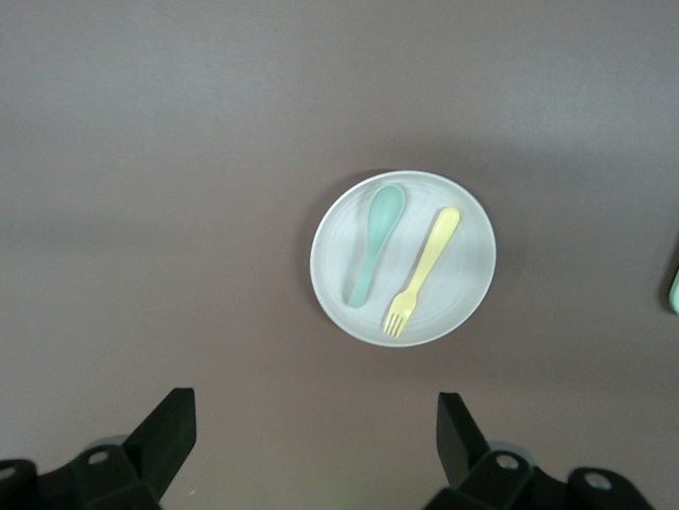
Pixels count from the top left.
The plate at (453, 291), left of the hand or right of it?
right
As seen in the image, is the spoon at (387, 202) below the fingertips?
no
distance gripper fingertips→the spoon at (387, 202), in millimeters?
295
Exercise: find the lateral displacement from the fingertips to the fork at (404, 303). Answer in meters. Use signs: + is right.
0.081
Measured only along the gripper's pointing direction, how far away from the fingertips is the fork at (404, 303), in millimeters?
311
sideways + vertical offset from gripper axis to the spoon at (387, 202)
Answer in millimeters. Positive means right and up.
[56, 98]
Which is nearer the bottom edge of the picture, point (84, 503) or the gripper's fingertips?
point (84, 503)
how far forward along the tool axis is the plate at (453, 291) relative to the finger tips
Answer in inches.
12.3
